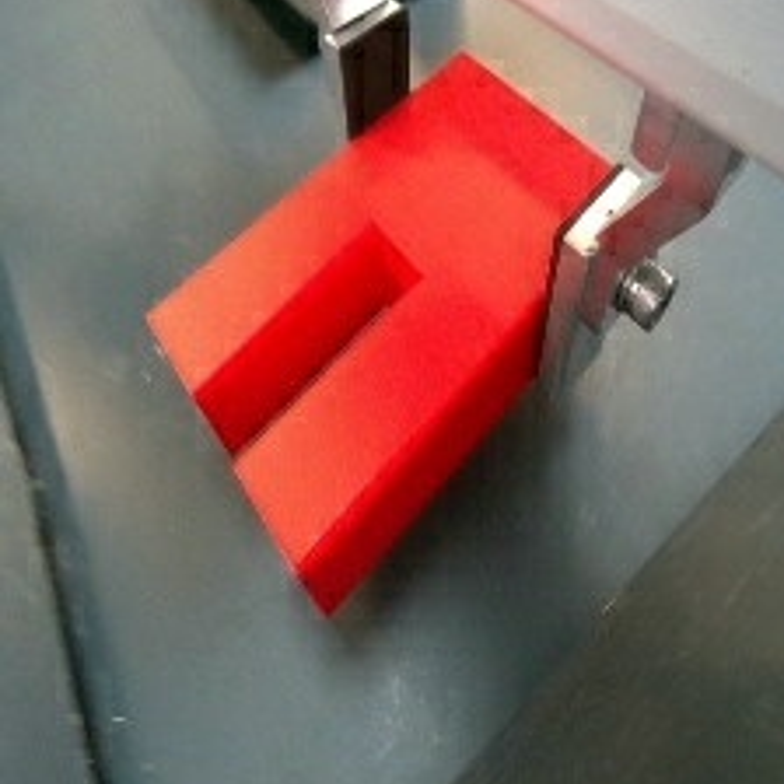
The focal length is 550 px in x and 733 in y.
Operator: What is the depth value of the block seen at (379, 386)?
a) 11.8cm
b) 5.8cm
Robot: a)
